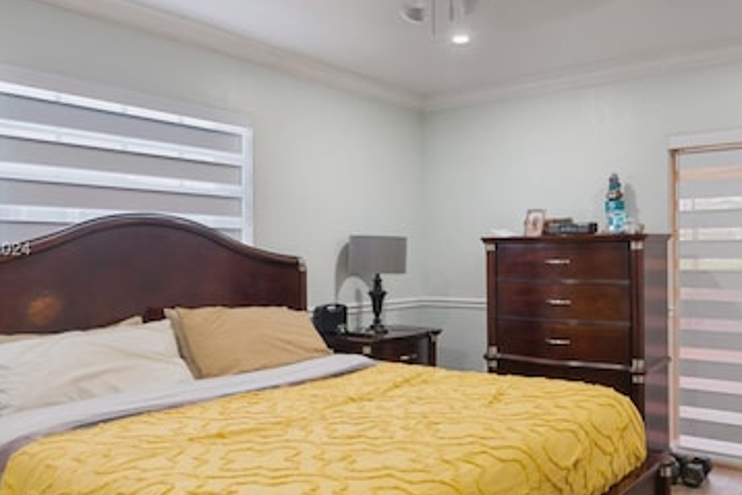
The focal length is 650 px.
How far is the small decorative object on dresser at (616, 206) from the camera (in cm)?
419.5
